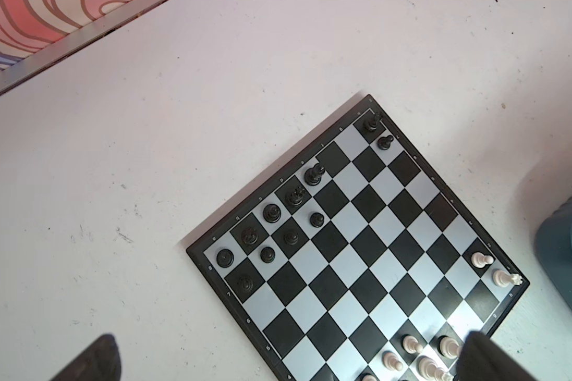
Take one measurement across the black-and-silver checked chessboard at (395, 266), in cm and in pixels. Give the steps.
Actual size ≈ 27.8 cm
Edge pixels: (274, 370), (465, 208)
Size in pixels = √((465 − 274)² + (370 − 208)²) = 250 px
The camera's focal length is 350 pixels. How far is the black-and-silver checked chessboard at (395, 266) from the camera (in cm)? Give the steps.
Depth = focal length × actual size ÷ size in pixels = 350 × 27.8 ÷ 250 = 38.9 cm
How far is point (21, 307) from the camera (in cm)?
34.6
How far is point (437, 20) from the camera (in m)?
0.511
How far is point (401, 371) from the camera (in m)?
0.364
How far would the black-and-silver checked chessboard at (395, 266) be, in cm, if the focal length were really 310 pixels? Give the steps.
Depth = focal length × actual size ÷ size in pixels = 310 × 27.8 ÷ 250 = 34.5 cm
